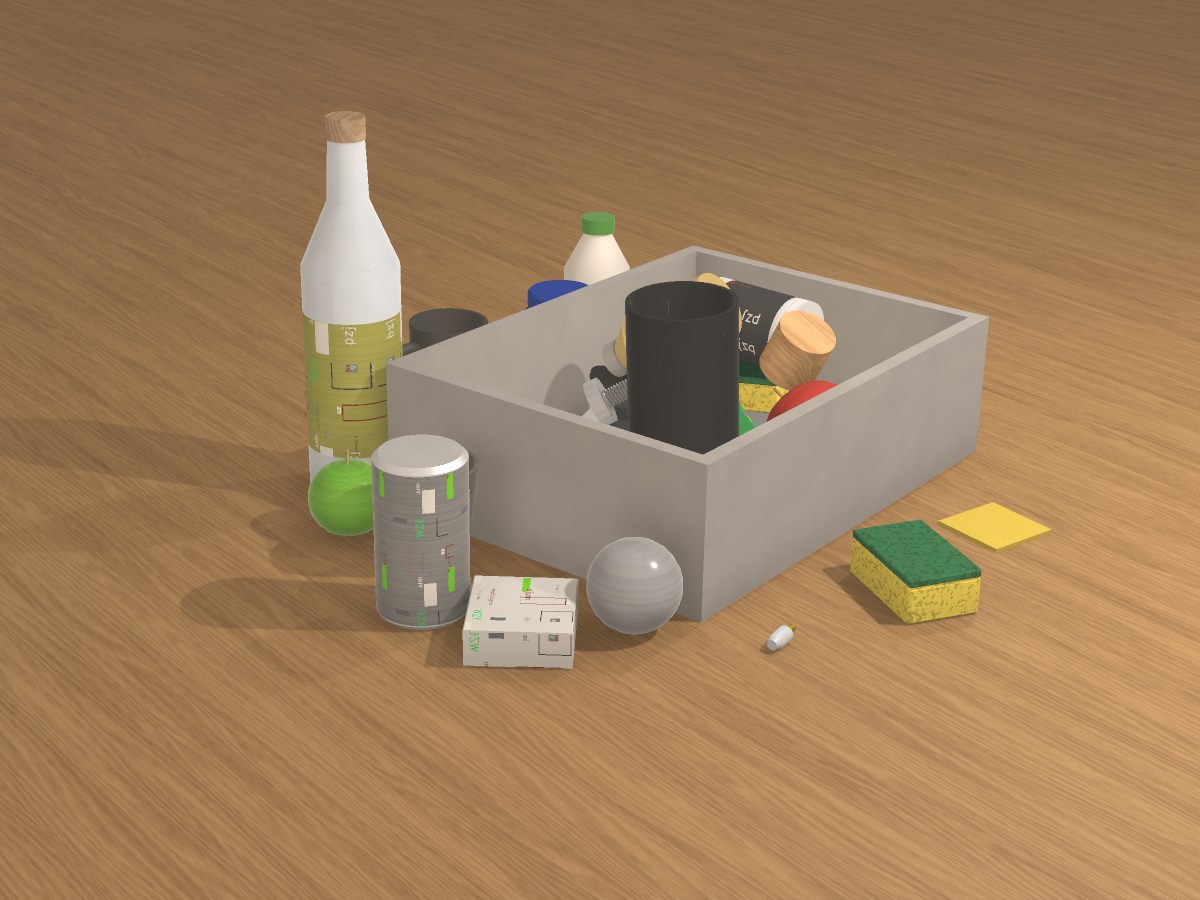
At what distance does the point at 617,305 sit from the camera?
1693 mm

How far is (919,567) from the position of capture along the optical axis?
137.8cm

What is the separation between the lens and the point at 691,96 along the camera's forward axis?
286.5cm

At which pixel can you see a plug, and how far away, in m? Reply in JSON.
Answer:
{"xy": [781, 637], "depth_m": 1.332}

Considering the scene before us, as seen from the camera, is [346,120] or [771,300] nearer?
[346,120]

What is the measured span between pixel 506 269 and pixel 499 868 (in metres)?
1.09

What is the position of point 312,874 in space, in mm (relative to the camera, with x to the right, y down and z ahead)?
(-160, 236, 1092)

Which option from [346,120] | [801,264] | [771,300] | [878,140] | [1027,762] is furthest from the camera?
[878,140]

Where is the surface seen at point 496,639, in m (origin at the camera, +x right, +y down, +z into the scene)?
(-0.069, 0.126, 1.300)

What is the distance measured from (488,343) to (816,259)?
0.68 m

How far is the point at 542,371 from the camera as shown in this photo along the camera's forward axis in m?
1.63

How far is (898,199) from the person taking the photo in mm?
2376

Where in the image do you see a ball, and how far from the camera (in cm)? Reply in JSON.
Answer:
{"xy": [634, 585], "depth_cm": 131.6}

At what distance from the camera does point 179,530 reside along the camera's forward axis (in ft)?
4.90

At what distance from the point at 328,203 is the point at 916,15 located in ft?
7.28

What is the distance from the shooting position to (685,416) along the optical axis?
1436 mm

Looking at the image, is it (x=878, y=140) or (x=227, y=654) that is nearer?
(x=227, y=654)

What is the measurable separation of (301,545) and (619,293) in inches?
15.13

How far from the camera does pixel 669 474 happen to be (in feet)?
4.42
